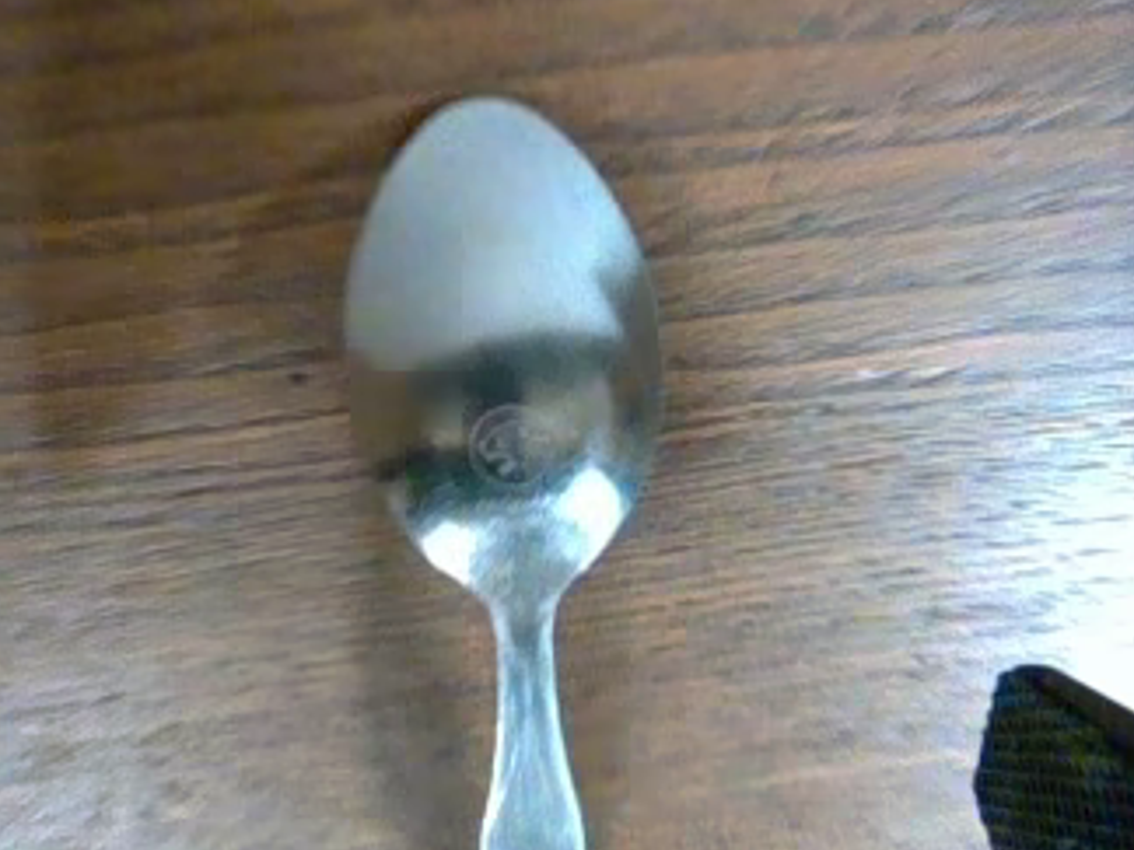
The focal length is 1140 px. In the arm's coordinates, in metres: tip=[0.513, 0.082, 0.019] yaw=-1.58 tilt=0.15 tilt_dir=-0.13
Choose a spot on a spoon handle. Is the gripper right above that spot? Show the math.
Spoon handle: pixel (537, 837)
Going straight down, the gripper lands at: (451, 589)
Gap right in the image ≈ 0.009 m
Gap up in the image ≈ -0.026 m
Image right, in the arm's axes = (cos(yaw), sin(yaw)) = (cos(-1.58), sin(-1.58)) = (-0.009, -1.000)
Image up, in the arm's axes = (-sin(yaw), cos(yaw)) = (1.000, -0.009)
Move = gap right · image right + gap up · image up = 0.009 · (-0.009, -1.000) + (-0.026) · (1.000, -0.009) = (-0.026, -0.009) m
Goal = tip + move = (0.513, 0.082) + (-0.026, -0.009) = (0.487, 0.073) m
Distance to move = √((-0.026)² + (-0.009)²) = 0.028 m
Lined up (within 0.02 m)? 0.028 ≥ 0.02, so no
